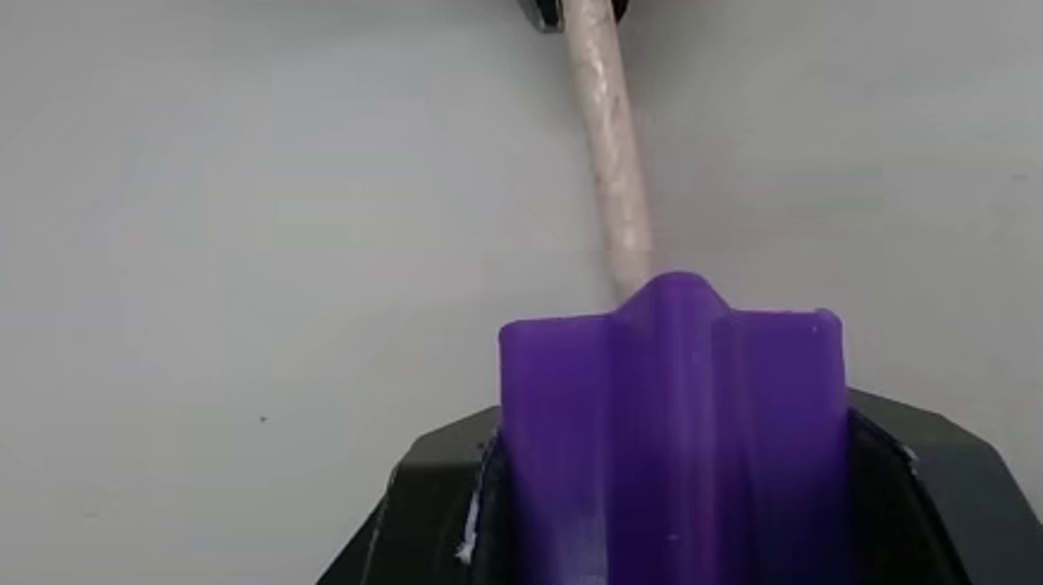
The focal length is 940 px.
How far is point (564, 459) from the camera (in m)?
0.081
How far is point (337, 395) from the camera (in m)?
0.104
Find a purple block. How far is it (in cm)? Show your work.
Position in the image: (676, 423)
Edges: (508, 453), (845, 444)
Span in pixels = √((845 − 508)² + (453 − 444)²) = 337 px
Physical span ≈ 2.9 cm
Distance from the camera = focal length × physical span ÷ span in pixels = 940 × 2.9 ÷ 337 = 8.1 cm
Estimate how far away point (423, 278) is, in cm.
10.9
